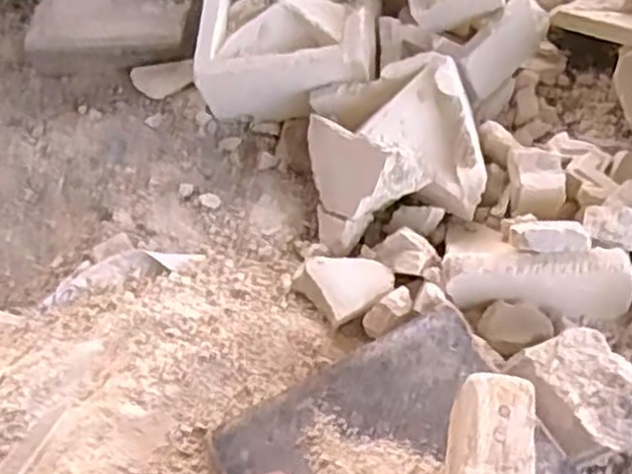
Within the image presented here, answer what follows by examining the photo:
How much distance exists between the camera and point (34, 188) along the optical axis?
0.909 metres

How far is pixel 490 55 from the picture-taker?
33.30 inches

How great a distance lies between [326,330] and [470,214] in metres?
0.187

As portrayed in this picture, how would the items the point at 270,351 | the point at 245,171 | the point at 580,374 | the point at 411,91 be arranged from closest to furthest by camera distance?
the point at 580,374 < the point at 270,351 < the point at 411,91 < the point at 245,171

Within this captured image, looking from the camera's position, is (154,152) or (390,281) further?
(154,152)

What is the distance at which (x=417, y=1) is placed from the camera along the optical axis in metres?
0.829

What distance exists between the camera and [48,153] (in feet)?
3.067

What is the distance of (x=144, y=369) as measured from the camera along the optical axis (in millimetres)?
689

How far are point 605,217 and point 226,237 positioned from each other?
385mm

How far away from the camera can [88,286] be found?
0.785 m

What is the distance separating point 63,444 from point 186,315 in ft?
0.504

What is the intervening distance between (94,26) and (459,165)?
51.3cm

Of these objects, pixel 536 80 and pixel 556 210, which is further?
pixel 536 80

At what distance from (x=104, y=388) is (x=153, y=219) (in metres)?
0.229

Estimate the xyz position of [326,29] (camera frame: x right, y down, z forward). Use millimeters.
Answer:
(12, -232, 854)

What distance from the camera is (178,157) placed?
2.973 ft

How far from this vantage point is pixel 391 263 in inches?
29.88

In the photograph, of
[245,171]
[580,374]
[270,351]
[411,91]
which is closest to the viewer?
[580,374]

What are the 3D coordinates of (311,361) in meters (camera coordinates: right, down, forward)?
(-0.004, 0.114, 0.710)

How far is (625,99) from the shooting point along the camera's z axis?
73.6 centimetres

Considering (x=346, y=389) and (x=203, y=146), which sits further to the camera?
(x=203, y=146)

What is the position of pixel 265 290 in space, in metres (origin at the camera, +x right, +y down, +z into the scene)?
(-0.049, 0.052, 0.758)

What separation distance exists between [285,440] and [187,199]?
33.1cm
